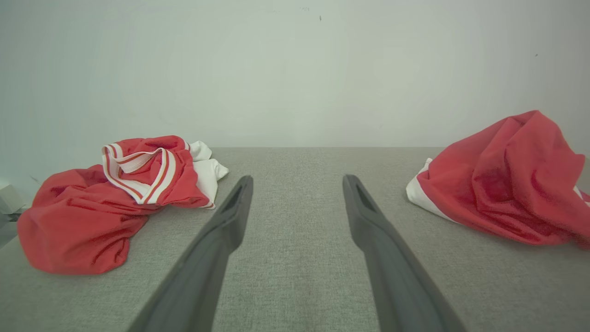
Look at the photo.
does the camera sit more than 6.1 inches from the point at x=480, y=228 Yes
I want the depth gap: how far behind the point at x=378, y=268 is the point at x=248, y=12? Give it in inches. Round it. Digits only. 16
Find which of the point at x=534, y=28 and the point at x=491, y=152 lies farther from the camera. point at x=534, y=28
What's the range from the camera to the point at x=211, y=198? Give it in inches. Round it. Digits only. 11
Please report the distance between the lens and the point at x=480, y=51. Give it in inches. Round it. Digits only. 21
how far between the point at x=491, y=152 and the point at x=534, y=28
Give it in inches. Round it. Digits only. 23
